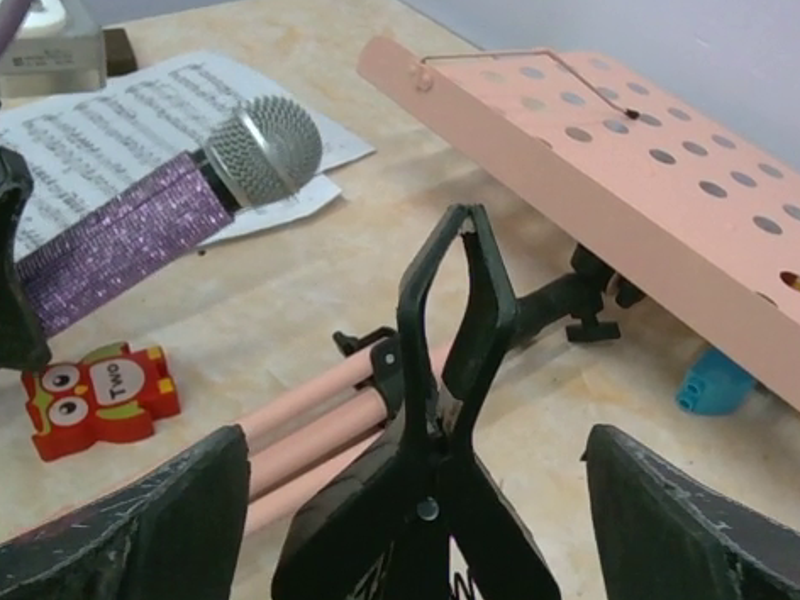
**Question:** In standard pixel coordinates, does the purple-glitter microphone have a larger x-coordinate than the red owl toy?
**Answer:** yes

**Question:** Suppose wrapping paper unrolled sideways across the frame reached the purple-glitter microphone first and the red owl toy second. Which edge, right or left, did it start at?
**Answer:** right

**Question:** Which of the purple-glitter microphone or the red owl toy survives longer if the picture is cropped upward from its bottom?
**Answer:** the purple-glitter microphone

